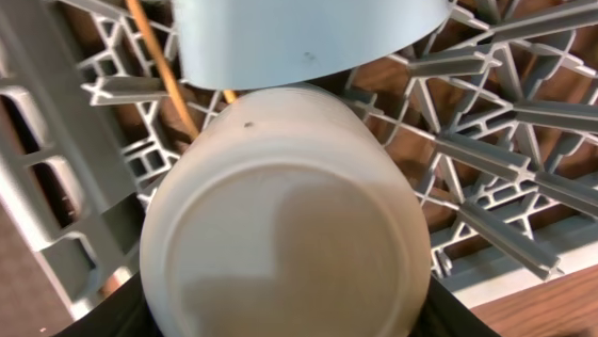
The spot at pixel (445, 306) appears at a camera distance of 0.07 m.
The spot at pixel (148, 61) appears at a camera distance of 0.21 m.
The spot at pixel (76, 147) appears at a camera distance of 0.19 m.
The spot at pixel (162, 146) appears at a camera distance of 0.23 m.
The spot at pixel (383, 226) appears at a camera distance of 0.07 m.
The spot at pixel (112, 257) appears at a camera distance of 0.19 m.
